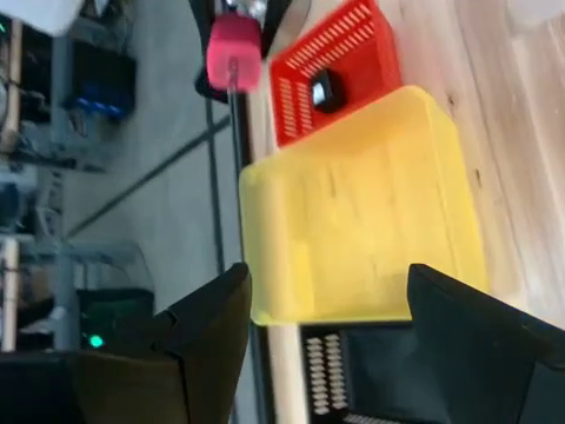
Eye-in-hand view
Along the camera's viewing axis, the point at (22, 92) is 3.03 m out.
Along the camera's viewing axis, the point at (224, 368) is 0.08 m out.
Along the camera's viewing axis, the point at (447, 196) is 0.29 m out.
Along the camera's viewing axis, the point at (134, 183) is 3.17 m out.
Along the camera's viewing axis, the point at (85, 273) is 2.84 m out.
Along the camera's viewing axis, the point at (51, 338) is 2.49 m out.
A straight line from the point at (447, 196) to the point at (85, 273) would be 3.03 m long.
